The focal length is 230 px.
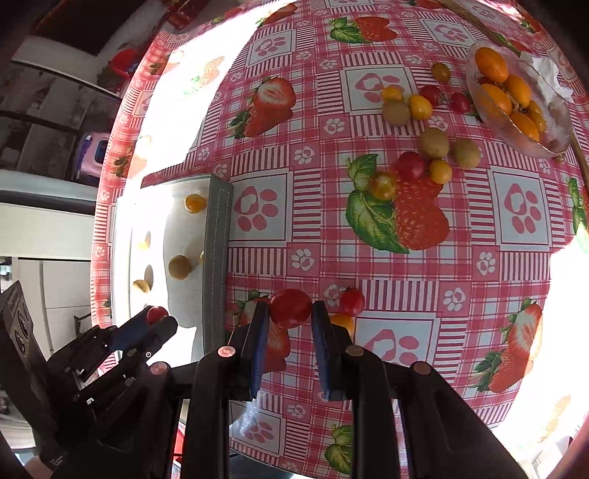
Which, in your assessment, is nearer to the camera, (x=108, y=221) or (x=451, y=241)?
(x=451, y=241)

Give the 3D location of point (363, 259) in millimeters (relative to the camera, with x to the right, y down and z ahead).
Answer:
(58, 6, 170)

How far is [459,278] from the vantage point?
0.138 meters

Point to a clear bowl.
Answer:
(515,103)

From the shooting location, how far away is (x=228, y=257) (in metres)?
0.220

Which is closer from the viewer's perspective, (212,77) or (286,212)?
(286,212)

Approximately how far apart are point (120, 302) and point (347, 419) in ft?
1.132

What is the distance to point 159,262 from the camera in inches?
10.20

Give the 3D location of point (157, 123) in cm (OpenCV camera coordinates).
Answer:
(-23.0, -22.3, 29.9)

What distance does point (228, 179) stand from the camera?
0.744ft

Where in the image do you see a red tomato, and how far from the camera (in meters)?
[352, 301], 0.158 meters

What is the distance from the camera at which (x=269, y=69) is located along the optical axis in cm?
21.3

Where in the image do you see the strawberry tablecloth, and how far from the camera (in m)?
[368, 258], 0.168 m

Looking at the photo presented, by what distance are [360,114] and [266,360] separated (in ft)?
0.812

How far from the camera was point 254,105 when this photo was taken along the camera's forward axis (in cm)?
21.8

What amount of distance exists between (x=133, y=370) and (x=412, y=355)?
210 millimetres

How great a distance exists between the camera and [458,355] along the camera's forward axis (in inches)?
5.22

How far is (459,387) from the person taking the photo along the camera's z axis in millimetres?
127

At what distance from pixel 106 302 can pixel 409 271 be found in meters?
0.427

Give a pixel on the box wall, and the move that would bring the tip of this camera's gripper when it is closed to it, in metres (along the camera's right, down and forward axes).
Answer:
(217,258), offset (-0.067, -0.030, 0.074)

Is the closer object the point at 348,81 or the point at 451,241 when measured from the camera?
the point at 451,241
